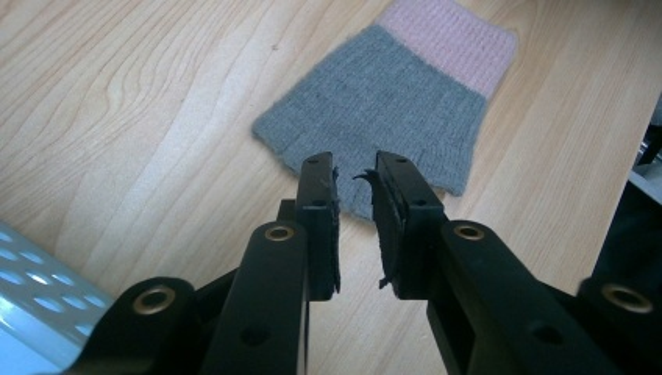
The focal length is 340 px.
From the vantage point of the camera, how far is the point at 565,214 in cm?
20.9

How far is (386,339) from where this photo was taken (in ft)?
0.558

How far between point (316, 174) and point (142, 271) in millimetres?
110

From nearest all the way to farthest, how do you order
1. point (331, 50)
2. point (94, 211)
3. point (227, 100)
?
1. point (94, 211)
2. point (227, 100)
3. point (331, 50)

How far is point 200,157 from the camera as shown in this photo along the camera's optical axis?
6.93 inches

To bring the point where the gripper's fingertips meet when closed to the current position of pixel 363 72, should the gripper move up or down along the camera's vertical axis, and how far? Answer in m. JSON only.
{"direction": "up", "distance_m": 0.065}

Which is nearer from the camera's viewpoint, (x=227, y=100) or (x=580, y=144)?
(x=227, y=100)

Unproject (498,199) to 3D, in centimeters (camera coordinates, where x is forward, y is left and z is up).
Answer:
(20.3, -10.1, -0.7)

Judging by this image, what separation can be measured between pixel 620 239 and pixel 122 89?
0.328 m

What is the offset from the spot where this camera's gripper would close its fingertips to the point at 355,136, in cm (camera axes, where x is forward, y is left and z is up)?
(8.4, -0.9, 2.4)

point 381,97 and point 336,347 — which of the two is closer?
point 336,347

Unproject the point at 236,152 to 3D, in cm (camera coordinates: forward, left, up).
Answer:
(18.0, 5.0, 1.9)

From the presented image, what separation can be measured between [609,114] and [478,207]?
0.130 m

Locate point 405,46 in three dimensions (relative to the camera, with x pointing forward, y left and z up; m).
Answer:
(0.218, -0.048, 0.091)

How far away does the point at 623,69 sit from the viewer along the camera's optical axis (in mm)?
249

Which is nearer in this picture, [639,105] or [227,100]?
[227,100]

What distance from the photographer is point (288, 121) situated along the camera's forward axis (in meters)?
0.185

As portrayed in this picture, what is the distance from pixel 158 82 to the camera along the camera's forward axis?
182mm

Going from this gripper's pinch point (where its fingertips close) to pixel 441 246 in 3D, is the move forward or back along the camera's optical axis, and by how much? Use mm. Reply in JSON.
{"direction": "back", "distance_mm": 32}

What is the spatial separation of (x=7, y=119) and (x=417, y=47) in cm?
22.8

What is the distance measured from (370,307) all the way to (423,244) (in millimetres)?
102

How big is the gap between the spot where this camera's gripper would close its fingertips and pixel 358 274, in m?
0.085

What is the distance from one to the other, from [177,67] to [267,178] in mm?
80

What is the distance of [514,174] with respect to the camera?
20.9cm

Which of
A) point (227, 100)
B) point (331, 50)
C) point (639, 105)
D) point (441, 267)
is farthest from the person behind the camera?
point (639, 105)

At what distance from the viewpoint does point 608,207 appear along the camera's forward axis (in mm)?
216

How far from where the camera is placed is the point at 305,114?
7.44 inches
